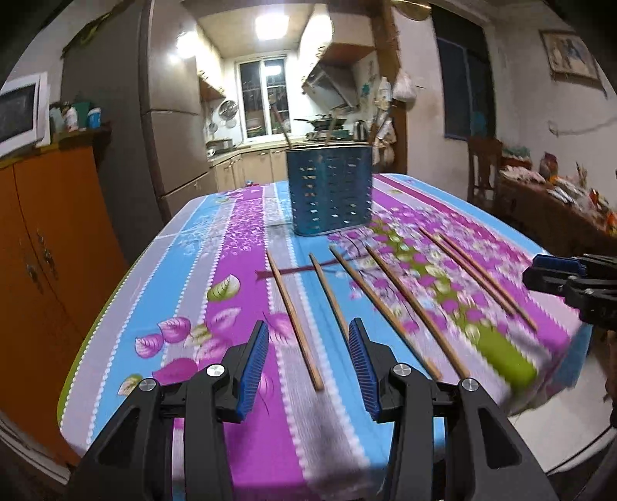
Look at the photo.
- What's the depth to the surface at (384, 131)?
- 1.45 metres
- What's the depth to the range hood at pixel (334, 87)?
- 1.94 metres
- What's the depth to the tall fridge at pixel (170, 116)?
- 0.74 metres
